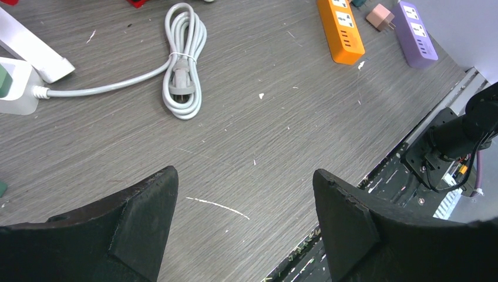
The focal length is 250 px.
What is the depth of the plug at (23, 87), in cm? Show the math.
Real size ≈ 5.6 cm
Edge pixels: (23, 60), (23, 114)
Size in pixels = 114 − 60 = 54 px
Depth = focal length × real size ÷ size in pixels = 250 × 5.6 ÷ 54 = 25.9 cm
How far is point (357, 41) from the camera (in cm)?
44.9
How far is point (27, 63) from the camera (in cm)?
26.1
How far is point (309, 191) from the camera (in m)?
0.345
